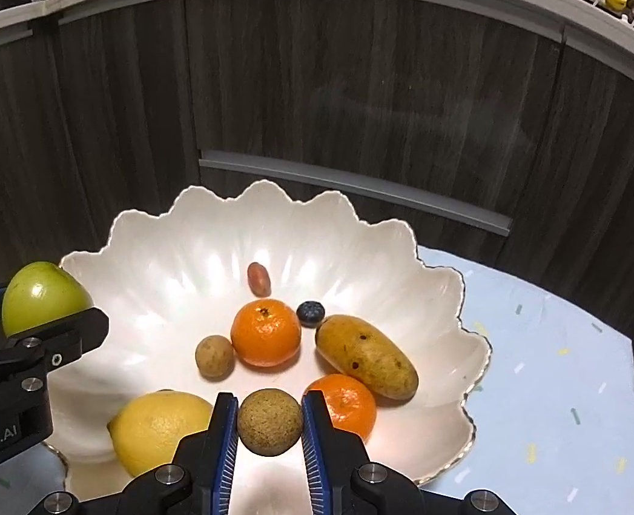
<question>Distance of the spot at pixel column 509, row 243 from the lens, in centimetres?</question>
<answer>59.6</answer>
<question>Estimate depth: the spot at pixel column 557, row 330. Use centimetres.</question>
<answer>30.3</answer>
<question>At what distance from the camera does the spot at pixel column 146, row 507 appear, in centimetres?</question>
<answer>5.7</answer>
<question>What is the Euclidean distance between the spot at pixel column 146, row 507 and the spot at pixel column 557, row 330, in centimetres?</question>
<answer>36.5</answer>
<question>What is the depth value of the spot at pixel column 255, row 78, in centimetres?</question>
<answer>56.4</answer>
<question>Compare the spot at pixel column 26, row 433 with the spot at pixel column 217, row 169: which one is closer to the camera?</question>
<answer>spot at pixel column 26, row 433</answer>
